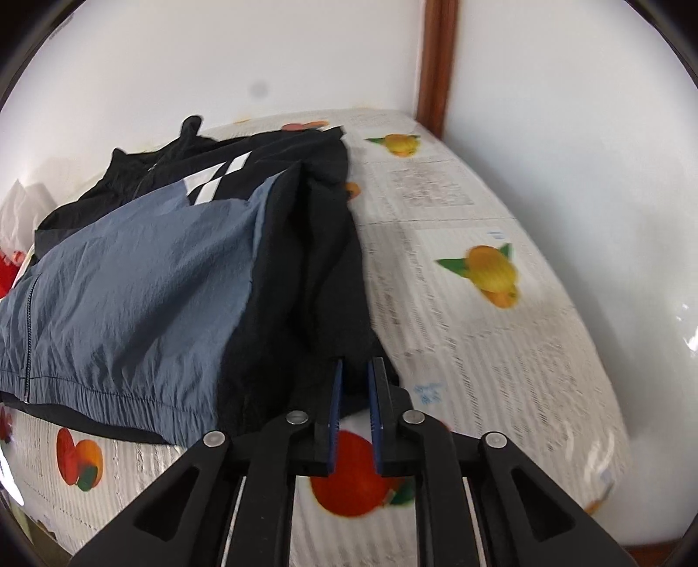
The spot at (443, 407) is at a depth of 0.15 m.
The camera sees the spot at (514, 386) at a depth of 0.15 m.
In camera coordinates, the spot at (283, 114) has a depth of 0.43 m.
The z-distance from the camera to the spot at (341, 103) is 0.43 m.
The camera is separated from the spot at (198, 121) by 0.32 m.
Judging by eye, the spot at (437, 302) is 0.19 m from the camera.
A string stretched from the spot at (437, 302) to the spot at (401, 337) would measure 0.04 m.
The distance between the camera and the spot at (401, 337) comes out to 0.17 m.
